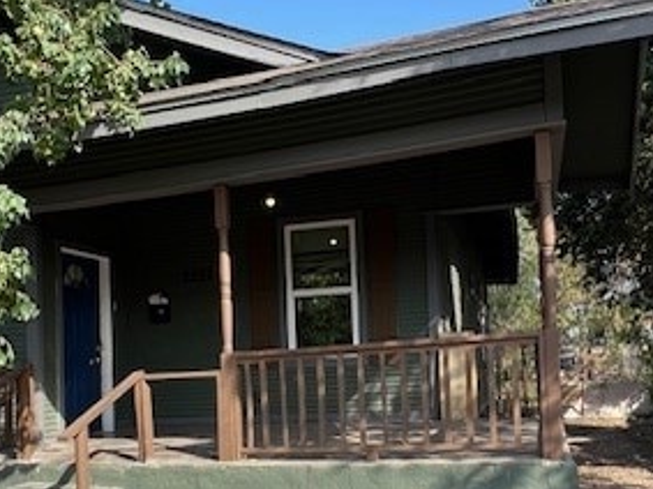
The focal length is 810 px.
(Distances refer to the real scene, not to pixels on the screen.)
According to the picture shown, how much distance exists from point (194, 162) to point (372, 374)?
3.06 metres

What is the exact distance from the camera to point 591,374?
820 inches

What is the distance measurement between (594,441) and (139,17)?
9827 mm

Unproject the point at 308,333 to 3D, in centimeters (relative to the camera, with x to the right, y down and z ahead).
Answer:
(-20, 96, 860)

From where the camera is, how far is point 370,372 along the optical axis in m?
8.53

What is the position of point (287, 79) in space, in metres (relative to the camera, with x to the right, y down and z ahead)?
(-0.30, -1.17, 6.10)

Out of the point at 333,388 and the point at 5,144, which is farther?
the point at 333,388

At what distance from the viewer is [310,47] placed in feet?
25.2

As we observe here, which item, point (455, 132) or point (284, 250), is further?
point (284, 250)

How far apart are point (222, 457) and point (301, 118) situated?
2681 millimetres

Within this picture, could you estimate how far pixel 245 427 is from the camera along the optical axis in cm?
636

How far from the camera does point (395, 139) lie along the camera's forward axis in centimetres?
630

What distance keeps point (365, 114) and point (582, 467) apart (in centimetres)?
617

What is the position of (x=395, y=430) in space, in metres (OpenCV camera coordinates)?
(0.59, 1.59, 6.82)

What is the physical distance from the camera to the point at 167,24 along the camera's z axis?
7822 millimetres

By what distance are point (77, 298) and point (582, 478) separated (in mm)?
6040

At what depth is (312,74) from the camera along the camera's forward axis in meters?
6.07

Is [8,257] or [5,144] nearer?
[8,257]

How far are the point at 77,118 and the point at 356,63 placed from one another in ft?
7.21

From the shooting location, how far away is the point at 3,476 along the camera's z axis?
6419 millimetres

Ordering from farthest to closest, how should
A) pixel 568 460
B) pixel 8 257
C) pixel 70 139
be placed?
1. pixel 70 139
2. pixel 568 460
3. pixel 8 257

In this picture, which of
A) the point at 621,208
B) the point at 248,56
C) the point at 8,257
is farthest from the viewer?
the point at 621,208

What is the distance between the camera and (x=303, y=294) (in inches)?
341
